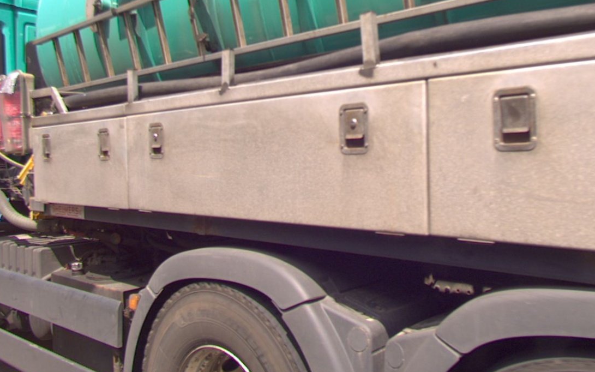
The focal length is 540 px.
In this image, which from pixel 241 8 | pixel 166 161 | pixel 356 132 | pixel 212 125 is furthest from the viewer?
pixel 241 8

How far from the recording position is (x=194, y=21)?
8.39 ft

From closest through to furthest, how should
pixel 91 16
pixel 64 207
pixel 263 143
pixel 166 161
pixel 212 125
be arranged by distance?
pixel 263 143 → pixel 212 125 → pixel 166 161 → pixel 91 16 → pixel 64 207

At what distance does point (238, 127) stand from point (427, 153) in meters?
0.59

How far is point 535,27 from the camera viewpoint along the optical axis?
3.43 feet

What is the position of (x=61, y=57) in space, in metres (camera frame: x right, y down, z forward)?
(-1.73, -0.93, 4.12)

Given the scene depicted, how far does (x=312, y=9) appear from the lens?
195 cm

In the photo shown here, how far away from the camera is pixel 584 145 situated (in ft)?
3.47

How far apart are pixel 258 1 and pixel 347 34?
16.0 inches

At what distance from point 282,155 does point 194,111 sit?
38cm

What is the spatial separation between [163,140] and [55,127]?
1.84 meters

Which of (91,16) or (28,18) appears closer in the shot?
(91,16)

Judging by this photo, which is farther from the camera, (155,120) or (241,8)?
(241,8)

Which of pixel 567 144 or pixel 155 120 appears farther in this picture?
pixel 155 120

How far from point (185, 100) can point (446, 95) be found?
0.90 meters

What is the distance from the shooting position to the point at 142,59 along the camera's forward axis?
2984 mm

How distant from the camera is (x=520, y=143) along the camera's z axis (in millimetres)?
1109

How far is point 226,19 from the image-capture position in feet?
8.19

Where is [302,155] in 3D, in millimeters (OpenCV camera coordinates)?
(21, -99, 1764)

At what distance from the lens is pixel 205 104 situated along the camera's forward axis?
1.93m

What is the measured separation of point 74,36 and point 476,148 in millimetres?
2814

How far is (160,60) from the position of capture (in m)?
2.90

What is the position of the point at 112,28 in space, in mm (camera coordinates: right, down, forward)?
(-1026, -857, 3081)
